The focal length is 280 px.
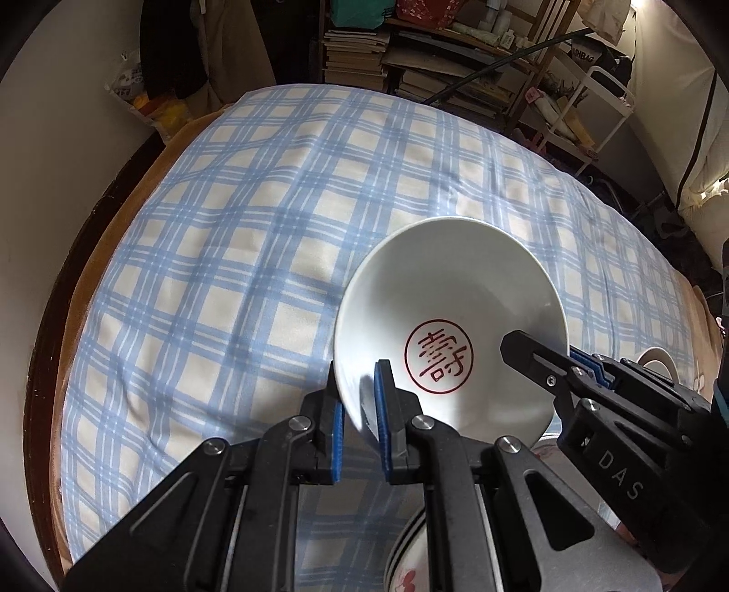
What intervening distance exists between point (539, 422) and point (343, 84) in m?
0.981

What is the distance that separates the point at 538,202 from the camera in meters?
0.253

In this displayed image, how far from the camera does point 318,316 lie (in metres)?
0.181

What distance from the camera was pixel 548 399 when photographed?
0.109 meters

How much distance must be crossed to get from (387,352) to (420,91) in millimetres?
909

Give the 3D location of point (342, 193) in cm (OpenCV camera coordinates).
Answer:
(-1.5, -8.4, 21.9)

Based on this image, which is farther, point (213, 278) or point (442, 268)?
point (213, 278)

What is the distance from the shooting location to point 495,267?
0.131 m

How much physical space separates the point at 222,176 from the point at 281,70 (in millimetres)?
746

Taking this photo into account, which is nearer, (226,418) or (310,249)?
(226,418)

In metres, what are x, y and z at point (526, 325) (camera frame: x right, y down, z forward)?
(0.088, 0.015, 0.132)

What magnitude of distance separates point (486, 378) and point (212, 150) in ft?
1.097

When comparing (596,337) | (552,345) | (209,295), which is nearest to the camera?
(552,345)

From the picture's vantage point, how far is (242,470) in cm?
6.1

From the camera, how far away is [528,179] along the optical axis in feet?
0.866

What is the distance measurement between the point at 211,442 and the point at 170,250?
7.81 inches

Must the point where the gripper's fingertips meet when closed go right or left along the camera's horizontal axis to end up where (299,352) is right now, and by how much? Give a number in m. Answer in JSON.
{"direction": "left", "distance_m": 0.038}

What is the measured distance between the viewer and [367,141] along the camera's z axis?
25.1 cm

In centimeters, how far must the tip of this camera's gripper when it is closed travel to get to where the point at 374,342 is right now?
1.5

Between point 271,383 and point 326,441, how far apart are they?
10.3 centimetres

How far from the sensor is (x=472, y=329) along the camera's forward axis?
14.6 centimetres

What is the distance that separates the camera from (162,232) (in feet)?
0.675

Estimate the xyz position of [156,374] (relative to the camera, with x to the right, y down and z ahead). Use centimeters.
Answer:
(-14.9, 5.6, 16.0)

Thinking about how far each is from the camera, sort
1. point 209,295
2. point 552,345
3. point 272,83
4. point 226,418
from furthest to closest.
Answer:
point 272,83
point 209,295
point 226,418
point 552,345

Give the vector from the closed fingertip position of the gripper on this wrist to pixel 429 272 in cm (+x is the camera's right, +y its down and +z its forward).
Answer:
(3.4, -4.7, 0.5)

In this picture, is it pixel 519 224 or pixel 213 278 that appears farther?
pixel 519 224

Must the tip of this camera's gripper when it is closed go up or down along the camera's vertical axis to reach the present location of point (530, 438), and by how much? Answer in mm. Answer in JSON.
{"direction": "down", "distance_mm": 33}
